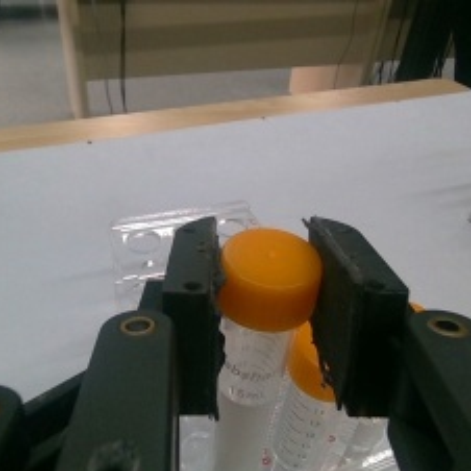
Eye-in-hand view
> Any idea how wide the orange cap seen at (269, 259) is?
A grasp on the orange cap seen at (269, 259) requires a jaw opening of about 1.9 cm.
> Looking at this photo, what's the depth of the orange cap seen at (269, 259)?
Looking through the camera, the orange cap seen at (269, 259) is about 9.9 cm away.
